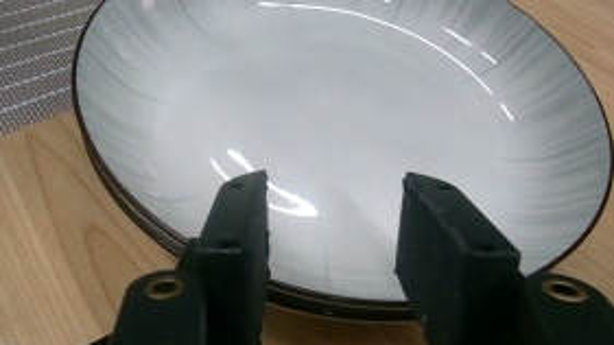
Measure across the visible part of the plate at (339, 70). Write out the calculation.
Actual size: about 16.6 cm
Edges: (79, 50), (602, 207)
Apparent size = sqrt((602 - 79)^2 + (207 - 50)^2) = 546 px
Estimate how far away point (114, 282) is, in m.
0.146
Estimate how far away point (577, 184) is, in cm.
15.1
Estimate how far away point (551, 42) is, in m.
0.186
